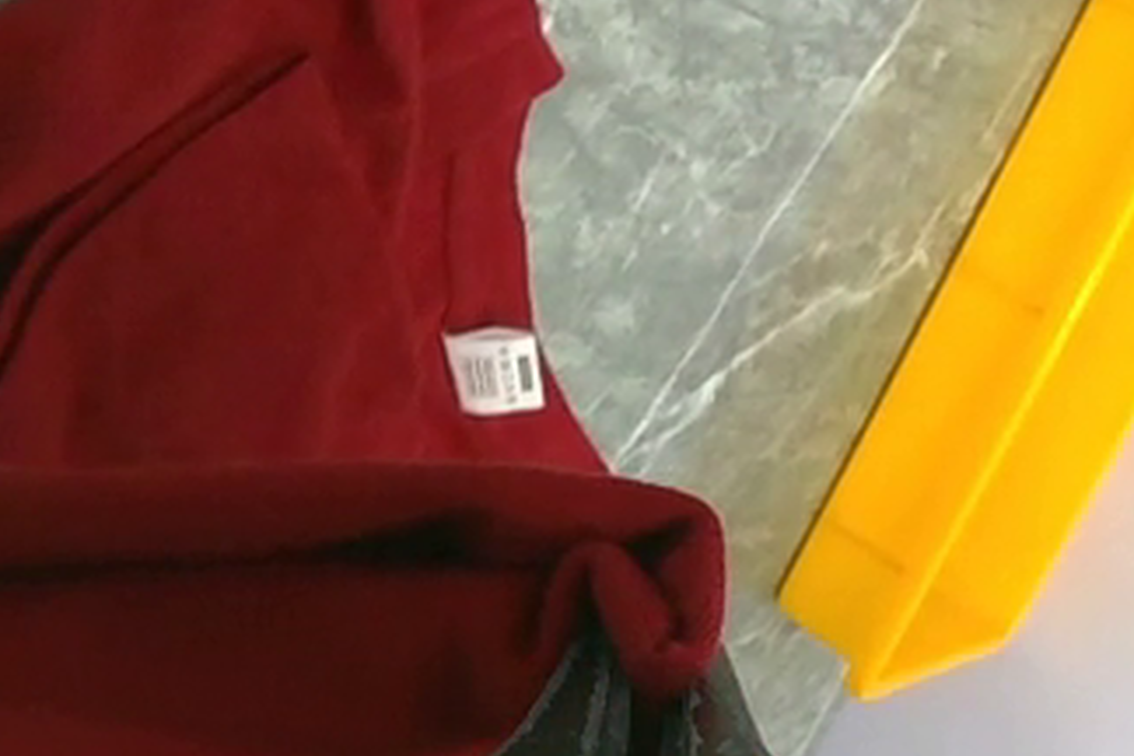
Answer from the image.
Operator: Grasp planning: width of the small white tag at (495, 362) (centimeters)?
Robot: approximately 2.2 centimeters
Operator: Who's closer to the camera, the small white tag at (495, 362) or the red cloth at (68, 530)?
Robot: the red cloth
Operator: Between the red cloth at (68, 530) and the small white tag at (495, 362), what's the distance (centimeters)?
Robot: approximately 17.7 centimeters
